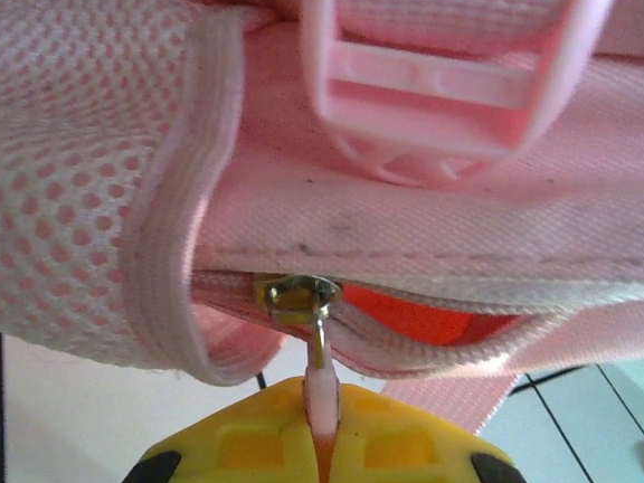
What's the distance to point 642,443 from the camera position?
Approximately 32.8 cm.
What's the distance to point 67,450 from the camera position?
Approximately 14.7 cm.
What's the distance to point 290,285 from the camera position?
Approximately 6.9 cm.
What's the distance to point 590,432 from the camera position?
Approximately 30.4 cm.
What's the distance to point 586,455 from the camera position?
Approximately 28.7 cm.
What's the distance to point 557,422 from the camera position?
Approximately 29.3 cm.
